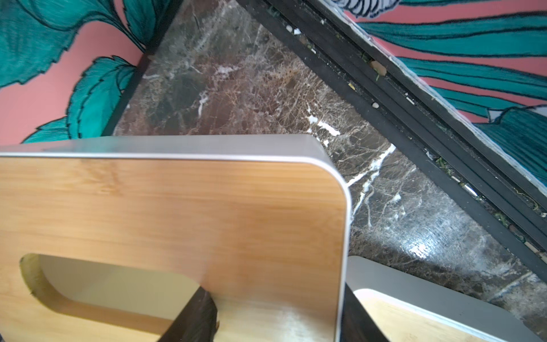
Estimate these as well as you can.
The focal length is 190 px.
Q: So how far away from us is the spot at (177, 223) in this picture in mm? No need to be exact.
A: 73 millimeters
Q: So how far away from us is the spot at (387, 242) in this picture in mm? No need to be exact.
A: 215 millimeters
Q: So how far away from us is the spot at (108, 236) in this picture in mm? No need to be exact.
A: 81 millimeters
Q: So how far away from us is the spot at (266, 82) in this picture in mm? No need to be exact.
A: 226 millimeters
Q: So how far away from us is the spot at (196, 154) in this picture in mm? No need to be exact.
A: 67 millimeters
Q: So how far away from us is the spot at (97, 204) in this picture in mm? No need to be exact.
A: 78 millimeters
